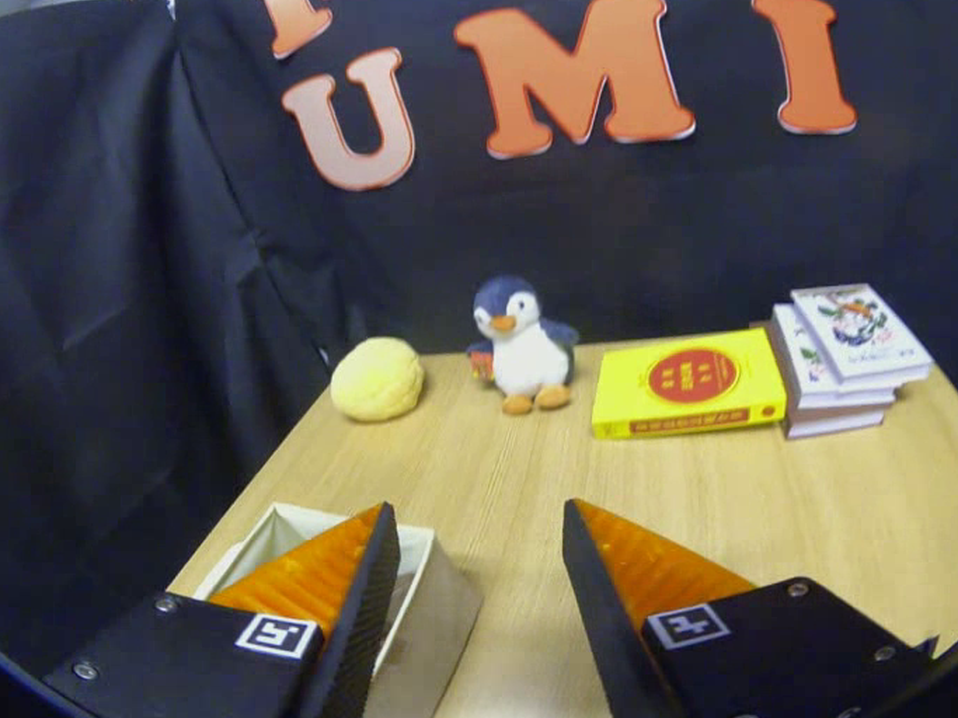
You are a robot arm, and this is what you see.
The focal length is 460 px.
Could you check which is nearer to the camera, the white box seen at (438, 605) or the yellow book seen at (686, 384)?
The white box
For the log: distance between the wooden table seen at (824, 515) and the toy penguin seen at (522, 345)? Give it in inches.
20.5 inches
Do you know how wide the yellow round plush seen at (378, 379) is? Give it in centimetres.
16.2 centimetres
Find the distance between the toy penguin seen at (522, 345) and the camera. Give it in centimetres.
70.9 centimetres
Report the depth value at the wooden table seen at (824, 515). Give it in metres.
0.370 metres
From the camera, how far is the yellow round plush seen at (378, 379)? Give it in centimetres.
74.8 centimetres
